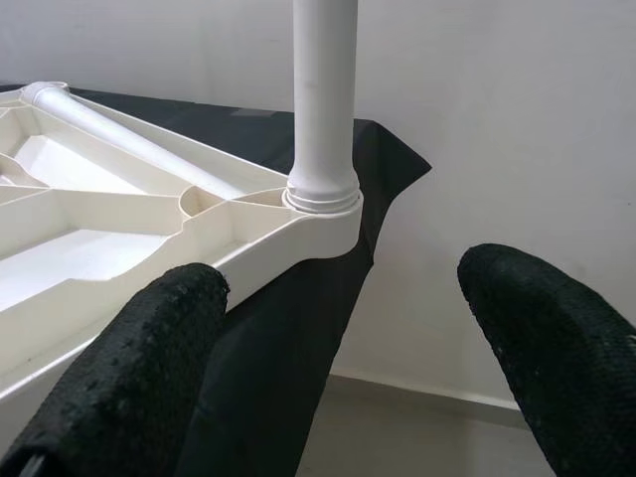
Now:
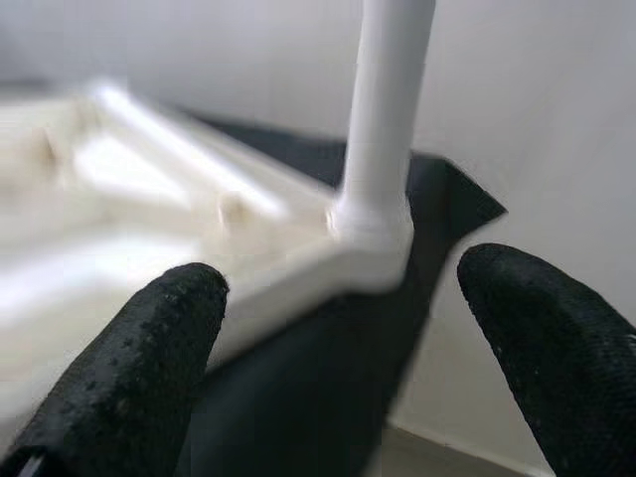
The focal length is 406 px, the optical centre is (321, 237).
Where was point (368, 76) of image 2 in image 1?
[299, 63]
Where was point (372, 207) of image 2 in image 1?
[317, 180]
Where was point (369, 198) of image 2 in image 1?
[313, 172]
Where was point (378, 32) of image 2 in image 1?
[303, 23]
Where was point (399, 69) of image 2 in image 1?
[326, 54]
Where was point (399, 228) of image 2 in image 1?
[344, 196]
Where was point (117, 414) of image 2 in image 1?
on the gripper
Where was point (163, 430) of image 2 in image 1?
on the gripper
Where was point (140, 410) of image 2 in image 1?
on the gripper
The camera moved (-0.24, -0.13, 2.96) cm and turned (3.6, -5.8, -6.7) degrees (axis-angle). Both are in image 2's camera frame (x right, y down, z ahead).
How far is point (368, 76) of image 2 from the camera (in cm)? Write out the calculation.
In image 1: (299, 63)
Lens distortion: small
Corrected for the turn = (299, 63) rotated by (-3.6, 5.8, 6.7) degrees = (359, 93)
Shift in y = 93 − 76 = 17 px
Pixels from centre = 93 − 237 = -144 px
Depth = (focal length × move down − pixels from centre × move ahead) ÷ shift = (406 × (-0.13) − (-144) × 2.96) ÷ 17 = (-52.78 − (-426.24)) ÷ 17 = 373.46 ÷ 17 = 22.0 cm
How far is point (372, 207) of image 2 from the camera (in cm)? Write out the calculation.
In image 1: (317, 180)
Lens distortion: small
Corrected for the turn = (317, 180) rotated by (-3.6, 5.8, 6.7) degrees = (363, 208)
Shift in x = 363 − 372 = -9 px, too small to triangulate
Depth ≈ 24.6 cm
